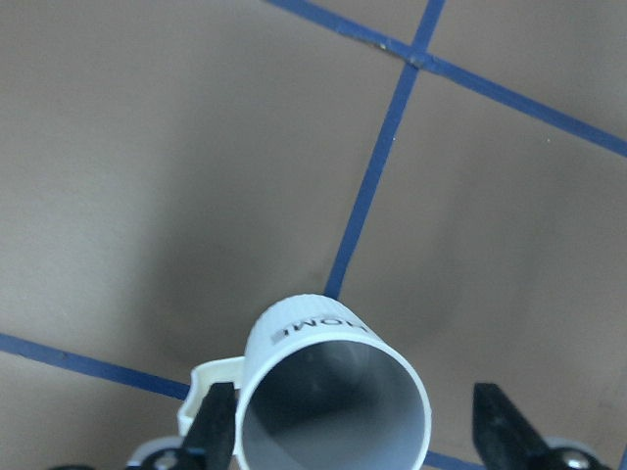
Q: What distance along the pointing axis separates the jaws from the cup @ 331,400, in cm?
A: approximately 12.1 centimeters
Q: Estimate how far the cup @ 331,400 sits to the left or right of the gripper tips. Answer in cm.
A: 0.4 centimeters left
